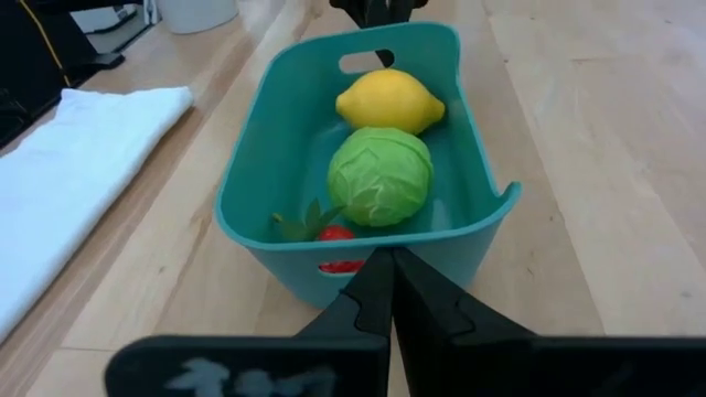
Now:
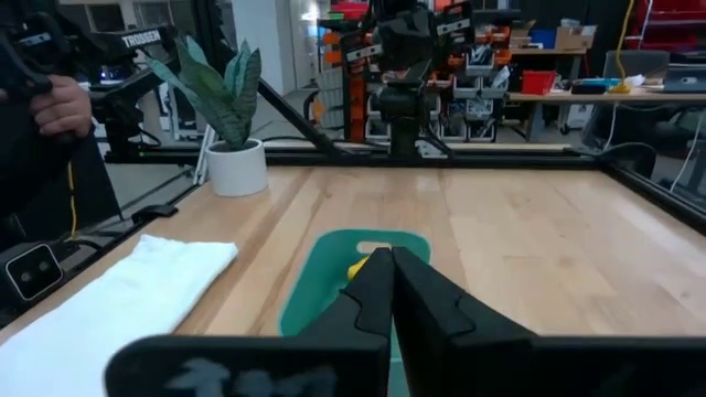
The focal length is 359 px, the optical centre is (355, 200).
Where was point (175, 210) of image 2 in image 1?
[121, 58]
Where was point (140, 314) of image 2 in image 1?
[62, 194]
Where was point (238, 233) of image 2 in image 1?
[198, 76]
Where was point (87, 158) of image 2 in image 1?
[66, 27]
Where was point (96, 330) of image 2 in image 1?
[6, 219]
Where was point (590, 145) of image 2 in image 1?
out of view
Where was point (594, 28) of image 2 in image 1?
out of view
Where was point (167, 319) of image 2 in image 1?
[94, 199]
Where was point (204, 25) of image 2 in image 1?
out of view
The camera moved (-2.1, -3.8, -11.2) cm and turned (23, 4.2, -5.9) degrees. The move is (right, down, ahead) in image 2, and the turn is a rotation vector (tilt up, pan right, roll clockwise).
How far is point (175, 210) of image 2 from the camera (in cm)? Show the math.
Same point in image 1: (121, 58)
Lens distortion: small
Corrected for the turn = (121, 58) rotated by (-23, -4.2, 5.9) degrees = (112, 182)
Shift in x = 112 − 175 = -63 px
Pixels from centre = 112 − 355 = -243 px
Depth = (focal length × move right − pixels from centre × move ahead) / shift = (359 × (-2.1) − (-243) × (-11.2)) / (-63) = (-753.9 − 2721.6) / (-63) = -3475.5 / (-63) = 55.2 cm
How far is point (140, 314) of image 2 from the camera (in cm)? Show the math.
Same point in image 1: (62, 194)
Lens distortion: small
Corrected for the turn = (62, 194) rotated by (-23, -4.2, 5.9) degrees = (-11, 313)
Shift in x = -11 − 140 = -151 px
Pixels from centre = -11 − 355 = -366 px
Depth = (focal length × move right − pixels from centre × move ahead) / shift = (359 × (-2.1) − (-366) × (-11.2)) / (-151) = (-753.9 − 4099.2) / (-151) = -4853.1 / (-151) = 32.1 cm
